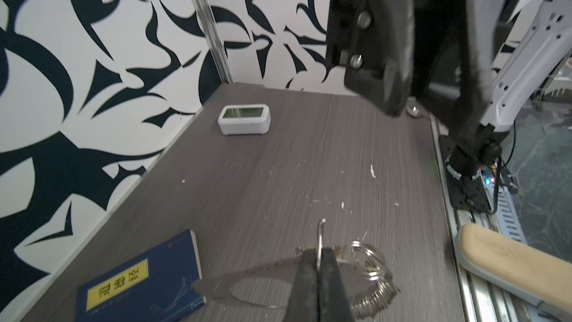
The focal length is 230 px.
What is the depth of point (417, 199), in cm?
49.0
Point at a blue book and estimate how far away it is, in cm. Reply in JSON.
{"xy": [133, 301], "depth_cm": 37.7}
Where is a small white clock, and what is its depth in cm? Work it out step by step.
Pixel: (243, 119)
Edge pixels: (217, 120), (270, 118)
Span in pixels = sqrt((270 - 217)**2 + (120 - 118)**2) = 53 px
Real span ~ 14.6 cm
Depth = focal length * real span / span in pixels = 230 * 14.6 / 53 = 63.4 cm
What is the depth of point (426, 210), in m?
0.473
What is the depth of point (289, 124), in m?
0.678
